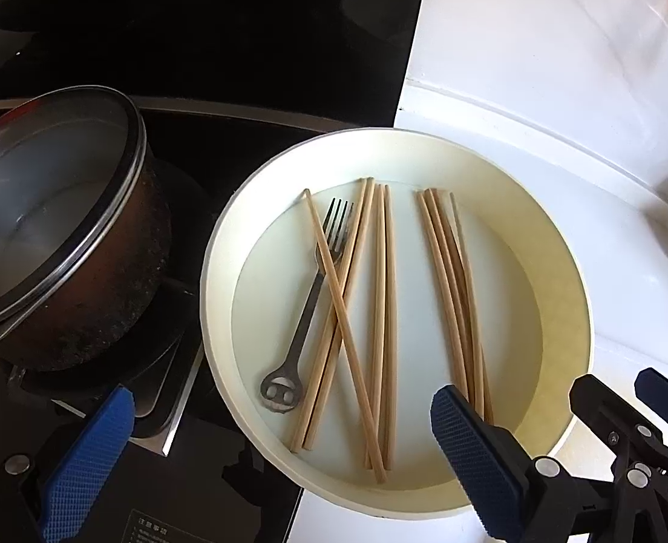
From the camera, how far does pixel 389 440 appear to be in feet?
0.77

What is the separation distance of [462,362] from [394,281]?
8.2 cm

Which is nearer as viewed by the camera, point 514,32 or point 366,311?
point 366,311

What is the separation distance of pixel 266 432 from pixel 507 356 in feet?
0.64

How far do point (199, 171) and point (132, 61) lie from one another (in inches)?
7.46

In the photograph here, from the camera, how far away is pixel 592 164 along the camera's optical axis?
1.352 ft

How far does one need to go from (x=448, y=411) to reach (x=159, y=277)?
194 mm

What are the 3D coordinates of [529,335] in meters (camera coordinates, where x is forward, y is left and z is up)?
(0.285, -0.169, -0.052)

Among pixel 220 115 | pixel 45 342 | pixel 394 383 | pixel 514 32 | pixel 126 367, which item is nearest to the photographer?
pixel 45 342

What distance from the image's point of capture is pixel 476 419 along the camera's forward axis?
0.298 feet

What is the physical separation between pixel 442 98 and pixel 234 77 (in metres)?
0.25

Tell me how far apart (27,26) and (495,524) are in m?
0.65

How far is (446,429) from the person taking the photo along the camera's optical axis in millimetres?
102

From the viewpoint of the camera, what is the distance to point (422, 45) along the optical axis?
14.41 inches

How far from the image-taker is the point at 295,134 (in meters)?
0.39

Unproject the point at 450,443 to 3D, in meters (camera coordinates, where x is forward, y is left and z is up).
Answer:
(0.098, -0.036, -0.050)

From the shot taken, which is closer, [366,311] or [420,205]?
[366,311]

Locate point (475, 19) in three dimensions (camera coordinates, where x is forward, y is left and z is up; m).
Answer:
(0.317, -0.165, 0.273)

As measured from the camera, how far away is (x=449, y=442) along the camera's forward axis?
0.327ft

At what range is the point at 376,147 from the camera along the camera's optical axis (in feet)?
1.01

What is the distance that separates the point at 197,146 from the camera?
1.234 feet

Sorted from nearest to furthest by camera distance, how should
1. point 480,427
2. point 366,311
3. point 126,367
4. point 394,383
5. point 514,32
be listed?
point 480,427 < point 126,367 < point 394,383 < point 366,311 < point 514,32
